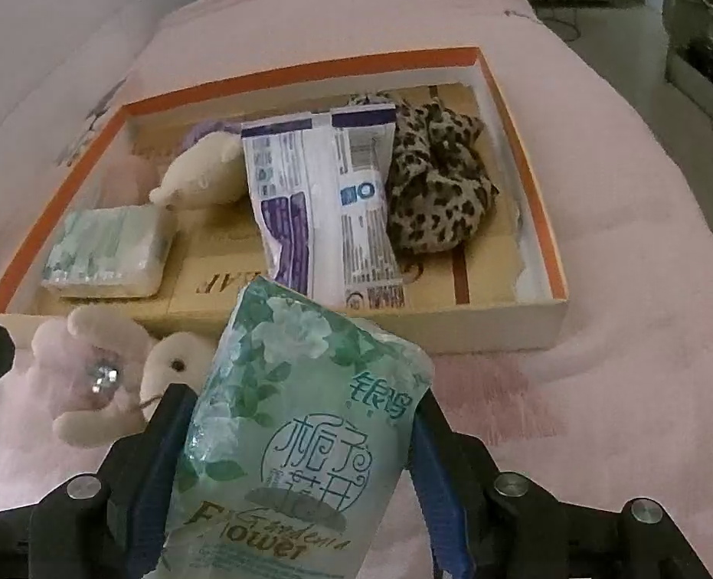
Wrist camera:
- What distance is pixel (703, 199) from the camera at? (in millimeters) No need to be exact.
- Approximately 913 mm.
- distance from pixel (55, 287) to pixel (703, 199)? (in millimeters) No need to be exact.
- Best guess: 1252 mm.
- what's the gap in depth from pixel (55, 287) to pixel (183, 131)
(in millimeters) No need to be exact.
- That's about 119 mm.
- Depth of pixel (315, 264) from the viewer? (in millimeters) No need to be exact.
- Approximately 202 mm.
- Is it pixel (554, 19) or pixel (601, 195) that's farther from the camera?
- Pixel (554, 19) is the more distant one.
